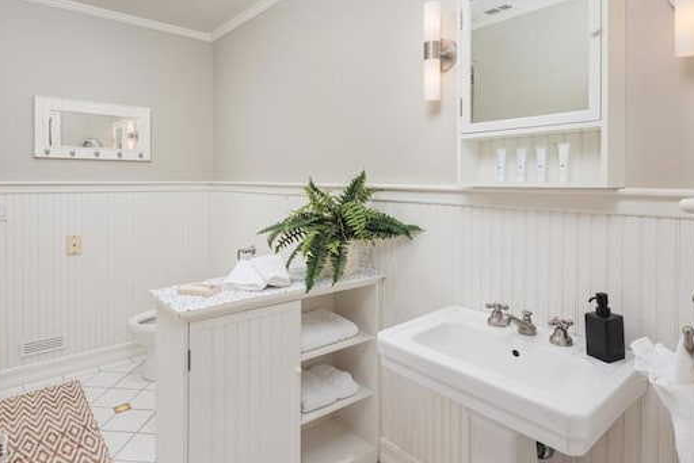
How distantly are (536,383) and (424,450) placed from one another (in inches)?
28.5

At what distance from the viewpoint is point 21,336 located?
2.62m

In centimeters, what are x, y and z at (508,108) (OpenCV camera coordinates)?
(54, -42, 144)

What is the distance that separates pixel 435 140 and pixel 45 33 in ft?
8.46

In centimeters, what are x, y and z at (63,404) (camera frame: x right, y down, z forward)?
(-161, 97, 241)

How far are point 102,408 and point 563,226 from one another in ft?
8.23

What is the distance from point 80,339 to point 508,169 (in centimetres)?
285

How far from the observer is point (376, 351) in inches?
78.1

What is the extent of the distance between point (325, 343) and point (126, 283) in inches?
74.5

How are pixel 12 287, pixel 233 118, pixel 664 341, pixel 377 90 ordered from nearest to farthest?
pixel 664 341 → pixel 377 90 → pixel 12 287 → pixel 233 118

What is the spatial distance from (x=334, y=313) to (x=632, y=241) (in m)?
1.25

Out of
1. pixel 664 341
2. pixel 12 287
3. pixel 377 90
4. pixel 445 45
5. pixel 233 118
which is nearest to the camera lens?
pixel 664 341

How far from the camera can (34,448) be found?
200cm

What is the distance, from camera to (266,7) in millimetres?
2659

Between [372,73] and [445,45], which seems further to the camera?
[372,73]

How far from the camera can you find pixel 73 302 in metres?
2.79

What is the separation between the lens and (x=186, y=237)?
3286 mm

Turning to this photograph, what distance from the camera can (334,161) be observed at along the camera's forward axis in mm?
2243

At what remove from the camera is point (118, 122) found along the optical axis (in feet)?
9.52

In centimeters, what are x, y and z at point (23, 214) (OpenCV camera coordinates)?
(-201, -11, 258)

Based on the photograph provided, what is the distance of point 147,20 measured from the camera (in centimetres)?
294

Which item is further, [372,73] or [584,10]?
[372,73]
